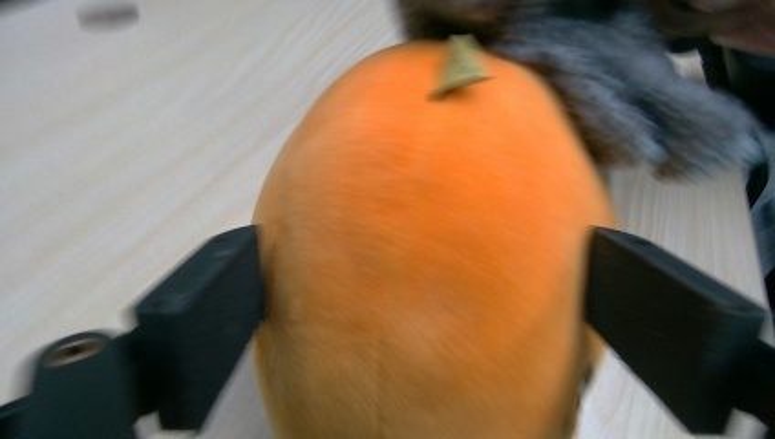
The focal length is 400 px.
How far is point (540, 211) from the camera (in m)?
0.083
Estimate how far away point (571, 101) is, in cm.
11.1
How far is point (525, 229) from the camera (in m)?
0.080
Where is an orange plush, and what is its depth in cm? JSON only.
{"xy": [434, 200], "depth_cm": 7.8}
